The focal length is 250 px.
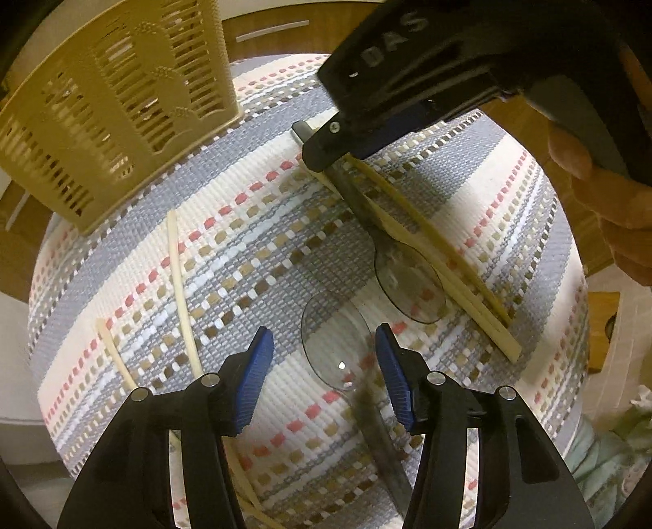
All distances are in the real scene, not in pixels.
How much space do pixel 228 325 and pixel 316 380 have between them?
0.056m

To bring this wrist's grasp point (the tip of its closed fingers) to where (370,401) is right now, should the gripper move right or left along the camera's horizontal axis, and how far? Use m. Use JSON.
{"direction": "right", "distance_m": 0.024}

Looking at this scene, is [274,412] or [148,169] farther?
[148,169]

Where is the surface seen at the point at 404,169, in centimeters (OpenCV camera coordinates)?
(5.7, -7.3, 16.7)

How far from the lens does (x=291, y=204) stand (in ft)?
0.502

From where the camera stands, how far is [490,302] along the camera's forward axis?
0.138m

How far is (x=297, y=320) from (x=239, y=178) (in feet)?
0.341

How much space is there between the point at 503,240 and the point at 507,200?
44mm

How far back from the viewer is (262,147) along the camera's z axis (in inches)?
6.62

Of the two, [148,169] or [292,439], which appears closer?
[292,439]

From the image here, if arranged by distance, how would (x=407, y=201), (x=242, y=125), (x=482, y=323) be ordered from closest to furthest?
(x=482, y=323) < (x=407, y=201) < (x=242, y=125)

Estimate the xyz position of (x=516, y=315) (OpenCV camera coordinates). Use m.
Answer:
(0.134, 0.032, 0.136)

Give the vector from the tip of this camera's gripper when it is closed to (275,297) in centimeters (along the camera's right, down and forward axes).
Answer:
(-2.8, -2.0, 0.5)

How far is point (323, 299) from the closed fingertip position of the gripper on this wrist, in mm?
19

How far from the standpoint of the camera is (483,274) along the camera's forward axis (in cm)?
14.5

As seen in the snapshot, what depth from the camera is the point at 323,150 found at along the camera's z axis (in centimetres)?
11.5

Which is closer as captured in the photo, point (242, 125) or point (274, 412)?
point (274, 412)

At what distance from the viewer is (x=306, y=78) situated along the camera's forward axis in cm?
20.3

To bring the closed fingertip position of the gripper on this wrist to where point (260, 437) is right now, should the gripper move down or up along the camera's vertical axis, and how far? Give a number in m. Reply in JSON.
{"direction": "down", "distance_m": 0.056}

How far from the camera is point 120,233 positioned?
0.468 feet

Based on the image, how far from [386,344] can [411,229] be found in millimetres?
83

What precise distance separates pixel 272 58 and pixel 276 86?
8.2cm

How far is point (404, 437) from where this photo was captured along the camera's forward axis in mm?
112

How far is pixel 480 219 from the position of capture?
0.519 ft

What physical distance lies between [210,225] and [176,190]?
1.94 inches

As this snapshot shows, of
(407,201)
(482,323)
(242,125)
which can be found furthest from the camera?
(242,125)

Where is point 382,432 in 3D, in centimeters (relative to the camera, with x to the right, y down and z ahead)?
(3.1, 8.9, 11.3)
